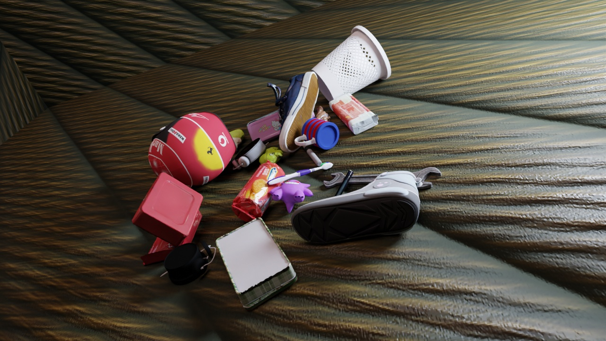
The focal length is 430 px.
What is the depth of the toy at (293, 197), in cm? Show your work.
Edges: (269, 192), (312, 195)
Actual span: about 10.2 cm
Span in pixels = sqrt((312 - 269)^2 + (195 - 192)^2) = 43 px
Distance from the camera = focal length * actual span / span in pixels = 430 * 10.2 / 43 = 102.0 cm
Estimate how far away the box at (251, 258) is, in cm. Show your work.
Edges: (237, 228), (273, 296)
Actual span: about 15.3 cm
Span in pixels = sqrt((273 - 237)^2 + (296 - 228)^2) = 77 px
Distance from the camera = focal length * actual span / span in pixels = 430 * 15.3 / 77 = 85.4 cm
